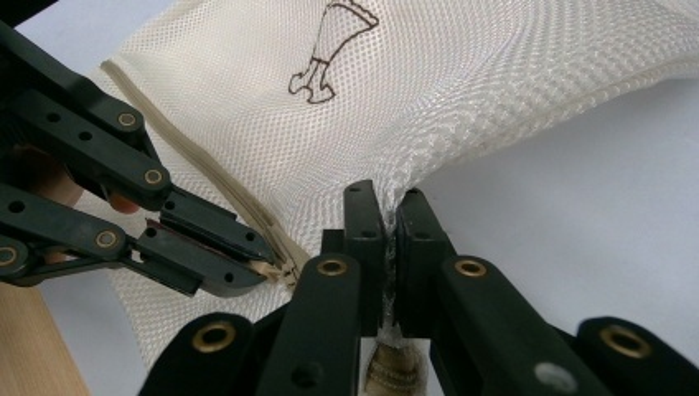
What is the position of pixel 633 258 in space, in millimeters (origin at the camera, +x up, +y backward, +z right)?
(-29, -168, 135)

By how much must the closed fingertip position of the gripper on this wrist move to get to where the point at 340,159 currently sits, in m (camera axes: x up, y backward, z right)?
(0.030, -0.104, -0.014)

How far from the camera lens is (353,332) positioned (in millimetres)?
55

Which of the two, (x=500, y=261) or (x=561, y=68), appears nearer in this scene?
(x=561, y=68)

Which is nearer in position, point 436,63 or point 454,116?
point 454,116

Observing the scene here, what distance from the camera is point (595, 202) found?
0.184m

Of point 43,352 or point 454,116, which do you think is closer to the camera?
point 454,116

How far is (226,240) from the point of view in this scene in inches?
4.91

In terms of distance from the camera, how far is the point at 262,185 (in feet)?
0.704

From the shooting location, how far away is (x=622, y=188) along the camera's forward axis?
184mm

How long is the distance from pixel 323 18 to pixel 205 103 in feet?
0.354

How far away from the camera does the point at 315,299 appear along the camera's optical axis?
6.3 cm

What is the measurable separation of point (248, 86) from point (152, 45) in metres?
0.123

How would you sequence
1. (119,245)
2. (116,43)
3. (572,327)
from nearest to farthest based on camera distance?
(119,245) → (572,327) → (116,43)

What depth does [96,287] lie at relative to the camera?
0.228 meters

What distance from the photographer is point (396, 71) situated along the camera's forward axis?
21.8 cm

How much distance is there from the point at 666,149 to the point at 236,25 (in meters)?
0.311

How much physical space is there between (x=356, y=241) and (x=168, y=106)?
0.256 metres

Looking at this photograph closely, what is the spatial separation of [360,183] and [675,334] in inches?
6.04

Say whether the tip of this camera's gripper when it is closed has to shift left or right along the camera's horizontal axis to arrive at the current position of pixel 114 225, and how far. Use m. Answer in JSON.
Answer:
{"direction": "left", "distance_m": 0.082}

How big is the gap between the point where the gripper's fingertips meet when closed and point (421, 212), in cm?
2.4

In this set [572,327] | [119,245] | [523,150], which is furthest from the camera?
[523,150]

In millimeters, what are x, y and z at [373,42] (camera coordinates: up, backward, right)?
(98, -225, 15)

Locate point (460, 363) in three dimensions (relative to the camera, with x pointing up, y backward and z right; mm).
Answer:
(-30, -65, 20)

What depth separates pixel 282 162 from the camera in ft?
0.733

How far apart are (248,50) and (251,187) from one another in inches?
5.31

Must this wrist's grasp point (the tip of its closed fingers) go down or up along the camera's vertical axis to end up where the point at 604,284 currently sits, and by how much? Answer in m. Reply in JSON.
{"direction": "down", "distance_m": 0.034}
